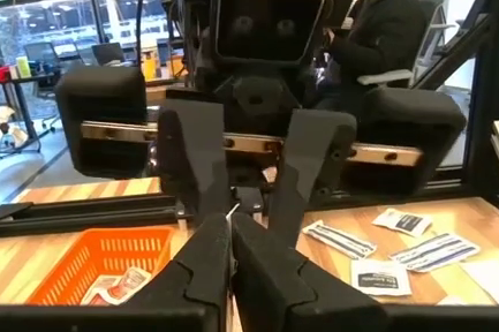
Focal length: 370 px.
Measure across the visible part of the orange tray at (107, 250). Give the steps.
Actual span ≈ 14.6 cm
Opposite edges: (42, 281), (173, 233)
Span in the image = sqrt((173 - 42)^2 + (281 - 233)^2) = 140 px
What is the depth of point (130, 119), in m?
0.175
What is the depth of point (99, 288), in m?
0.430
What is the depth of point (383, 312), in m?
0.035
